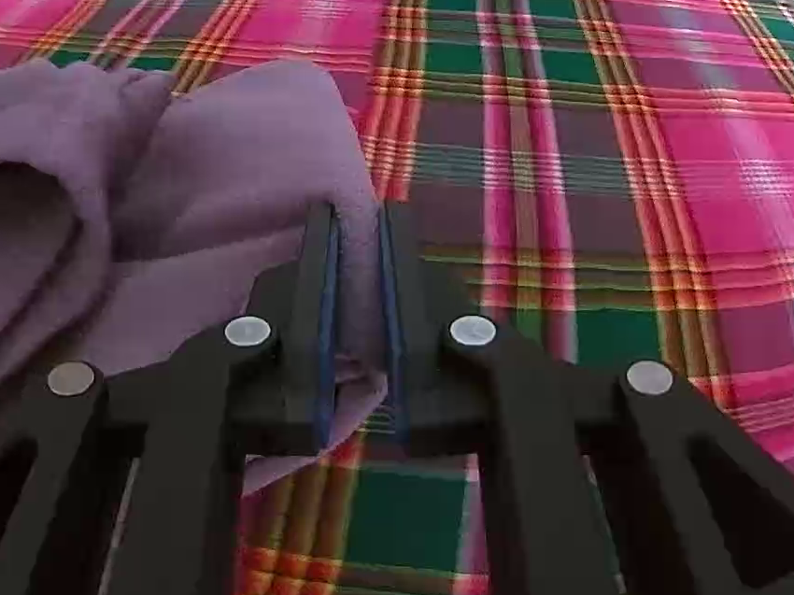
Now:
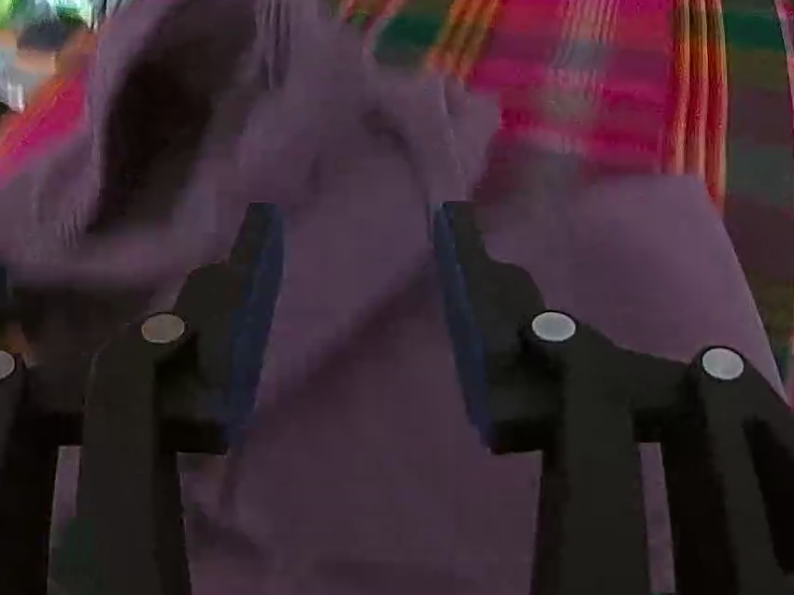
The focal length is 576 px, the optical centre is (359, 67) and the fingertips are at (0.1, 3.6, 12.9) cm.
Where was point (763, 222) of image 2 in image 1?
[448, 201]
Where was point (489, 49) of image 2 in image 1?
[211, 77]
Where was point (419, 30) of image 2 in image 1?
[155, 65]
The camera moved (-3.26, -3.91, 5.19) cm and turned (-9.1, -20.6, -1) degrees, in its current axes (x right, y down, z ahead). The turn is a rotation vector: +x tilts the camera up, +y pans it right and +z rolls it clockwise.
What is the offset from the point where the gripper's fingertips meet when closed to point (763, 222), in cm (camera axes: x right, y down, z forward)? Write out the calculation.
Match in image 1: (448, 201)
Lens distortion: too large to triangulate
Depth ≈ 18.6 cm
Right of the camera ≈ 16.5 cm
Down from the camera ≈ 6.4 cm
Offset = (right, down, depth) - fingertips = (16.5, 6.4, 18.6) - (0.1, 3.6, 12.9) = (16.4, 2.8, 5.7) cm
If I closed now, would that point be between the fingertips? no
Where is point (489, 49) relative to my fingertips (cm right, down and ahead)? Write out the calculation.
Match in image 1: (211, 77)
Lens distortion: too large to triangulate
Depth ≈ 30.5 cm
Right of the camera ≈ 7.1 cm
Down from the camera ≈ -0.9 cm
Offset = (right, down, depth) - fingertips = (7.1, -0.9, 30.5) - (0.1, 3.6, 12.9) = (7.0, -4.5, 17.6) cm
If I closed now, would that point be between the fingertips? no
